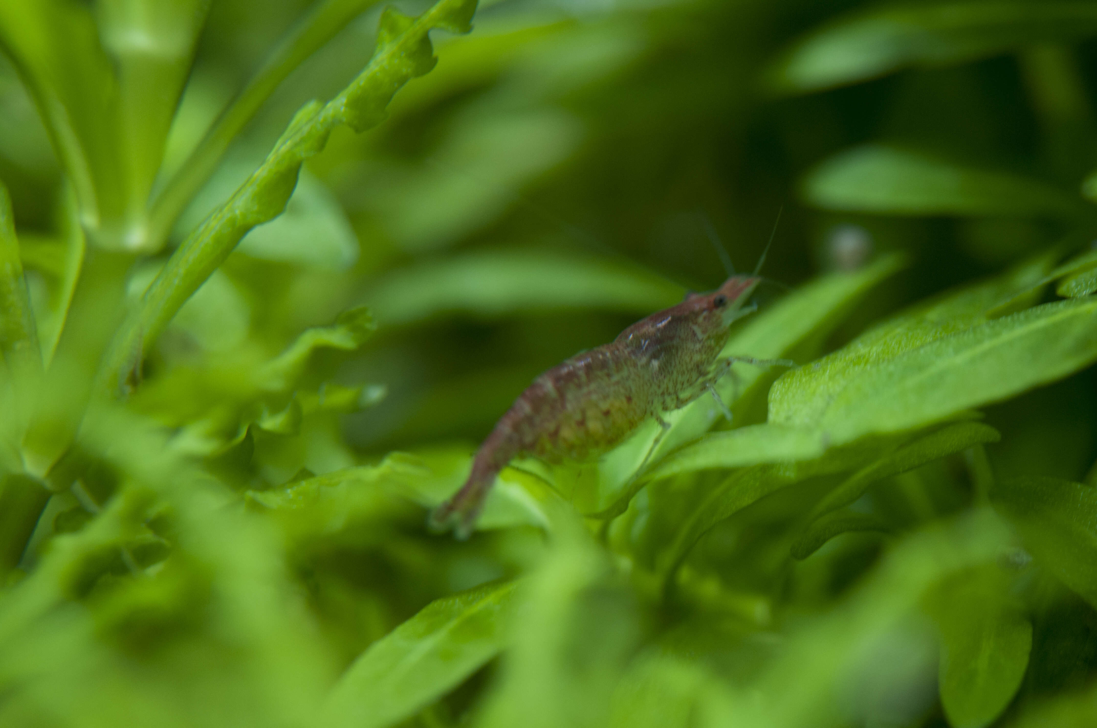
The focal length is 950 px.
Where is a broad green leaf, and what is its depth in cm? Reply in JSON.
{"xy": [515, 287], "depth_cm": 7.5}
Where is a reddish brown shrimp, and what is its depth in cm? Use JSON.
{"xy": [609, 394], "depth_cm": 5.1}
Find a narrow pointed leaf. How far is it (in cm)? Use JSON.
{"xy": [925, 186], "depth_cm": 6.3}
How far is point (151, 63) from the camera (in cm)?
5.2
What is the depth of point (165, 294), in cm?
4.6
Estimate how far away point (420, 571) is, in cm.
5.7
